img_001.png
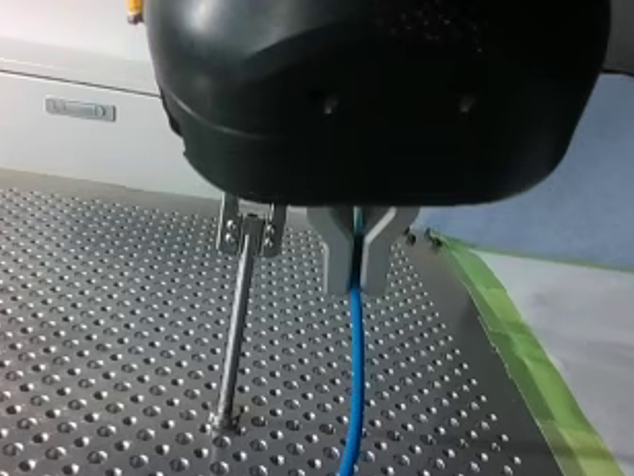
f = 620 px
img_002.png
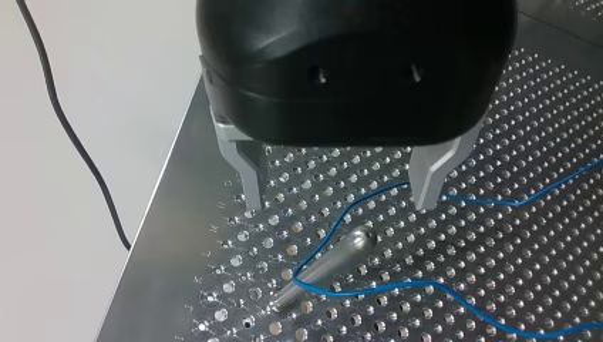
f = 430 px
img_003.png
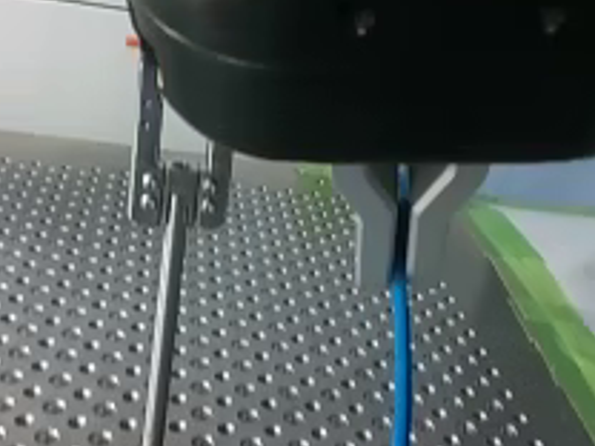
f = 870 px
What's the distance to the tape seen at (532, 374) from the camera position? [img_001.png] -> 18.5 inches
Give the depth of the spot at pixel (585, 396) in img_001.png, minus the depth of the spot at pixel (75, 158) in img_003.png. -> -7.6 inches
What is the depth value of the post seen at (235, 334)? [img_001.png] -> 13.0 inches
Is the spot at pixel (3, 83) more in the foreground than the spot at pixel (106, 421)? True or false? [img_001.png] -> False
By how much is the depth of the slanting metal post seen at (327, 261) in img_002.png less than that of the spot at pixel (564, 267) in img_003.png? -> 15.5 inches
